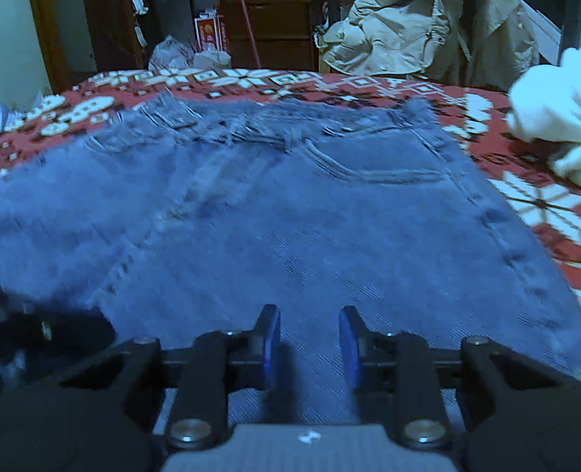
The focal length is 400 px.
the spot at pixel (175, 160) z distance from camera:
31.6 cm
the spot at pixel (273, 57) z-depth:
175.5 cm
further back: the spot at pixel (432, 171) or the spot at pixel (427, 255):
The spot at pixel (432, 171)
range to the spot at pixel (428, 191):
25.1 cm
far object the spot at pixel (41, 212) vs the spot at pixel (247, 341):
The spot at pixel (41, 212)
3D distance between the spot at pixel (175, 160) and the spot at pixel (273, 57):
163.8 cm
